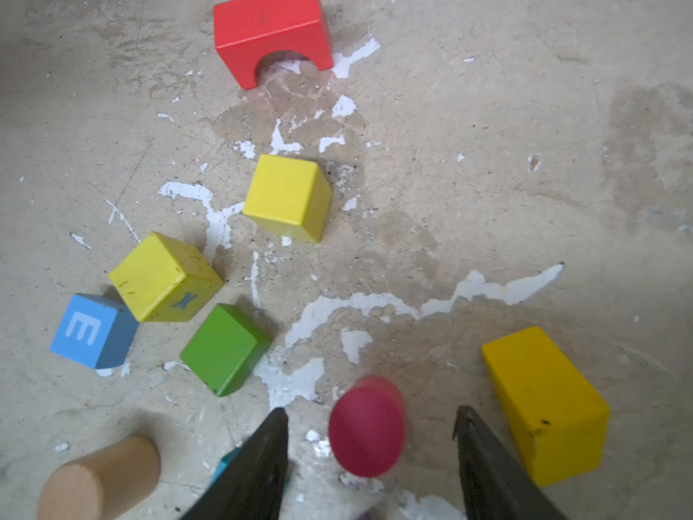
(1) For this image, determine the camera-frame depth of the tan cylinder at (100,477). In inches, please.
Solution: 5.2 inches
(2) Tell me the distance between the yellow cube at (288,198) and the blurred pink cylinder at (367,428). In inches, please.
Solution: 3.8 inches
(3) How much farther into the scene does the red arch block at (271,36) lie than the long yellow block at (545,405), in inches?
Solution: 2.2 inches
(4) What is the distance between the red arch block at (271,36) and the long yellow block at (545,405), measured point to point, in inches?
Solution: 8.2 inches
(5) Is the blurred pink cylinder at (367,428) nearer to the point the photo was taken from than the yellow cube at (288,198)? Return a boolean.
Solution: true
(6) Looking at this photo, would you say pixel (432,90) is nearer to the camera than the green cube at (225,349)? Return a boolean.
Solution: false
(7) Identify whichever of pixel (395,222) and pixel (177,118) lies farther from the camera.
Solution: pixel (177,118)
